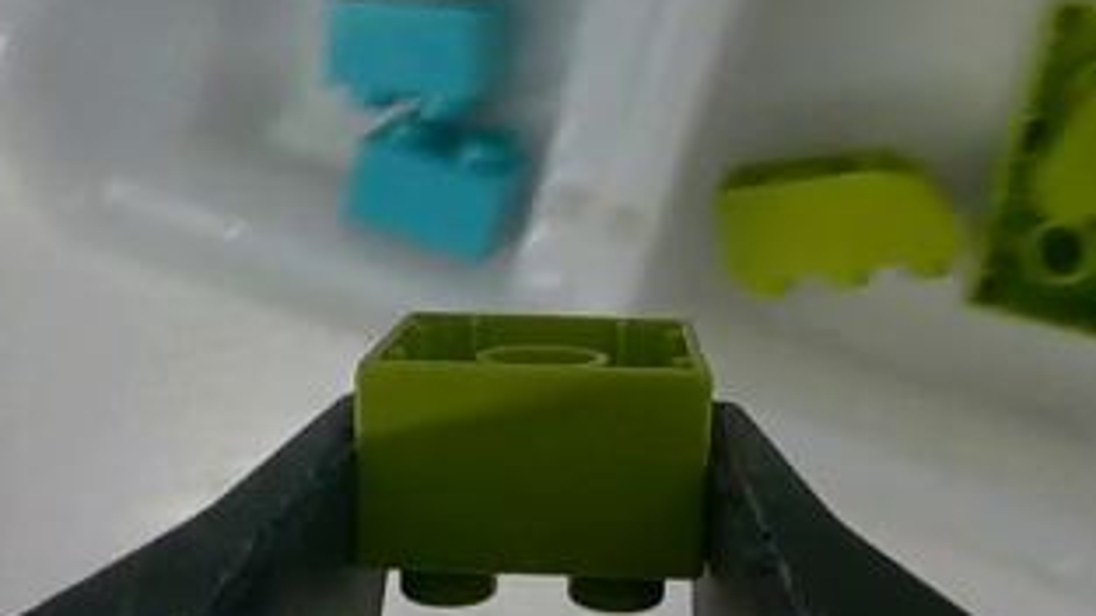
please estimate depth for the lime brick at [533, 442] 0.121 m
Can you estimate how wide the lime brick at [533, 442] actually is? 0.031 m
